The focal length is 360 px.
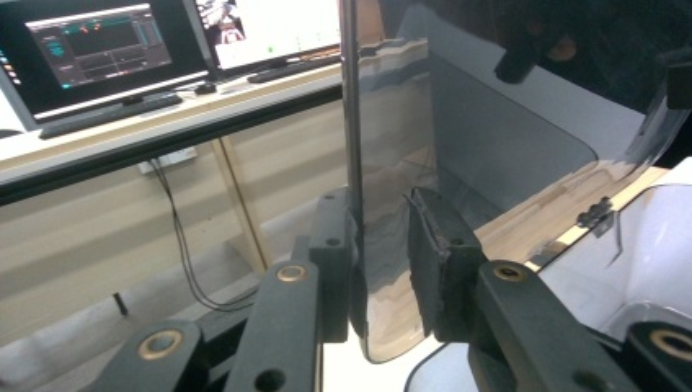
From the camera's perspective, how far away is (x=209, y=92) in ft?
4.376

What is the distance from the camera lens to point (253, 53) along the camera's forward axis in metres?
1.470

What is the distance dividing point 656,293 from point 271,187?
48.90 inches

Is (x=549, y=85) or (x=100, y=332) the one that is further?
(x=100, y=332)

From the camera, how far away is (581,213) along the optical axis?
21.2cm

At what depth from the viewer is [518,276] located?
0.070 meters

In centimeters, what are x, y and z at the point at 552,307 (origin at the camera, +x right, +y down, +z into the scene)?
(3.5, 1.9, 6.1)

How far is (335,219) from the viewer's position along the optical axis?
89mm

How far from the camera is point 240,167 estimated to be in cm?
128.3

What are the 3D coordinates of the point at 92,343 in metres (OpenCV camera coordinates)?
(-0.953, 0.552, 1.316)

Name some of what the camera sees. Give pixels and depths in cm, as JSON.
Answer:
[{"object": "lid", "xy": [490, 139], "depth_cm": 14.3}]

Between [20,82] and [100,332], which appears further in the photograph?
[100,332]

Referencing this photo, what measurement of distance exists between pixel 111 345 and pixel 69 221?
1.817 feet

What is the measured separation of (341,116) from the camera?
4.738 ft

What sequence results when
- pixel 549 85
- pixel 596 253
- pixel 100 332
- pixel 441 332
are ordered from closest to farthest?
pixel 441 332, pixel 549 85, pixel 596 253, pixel 100 332

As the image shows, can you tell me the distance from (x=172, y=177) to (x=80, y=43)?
1.908 ft

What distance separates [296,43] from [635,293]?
1.541 m

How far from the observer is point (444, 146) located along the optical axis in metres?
0.117
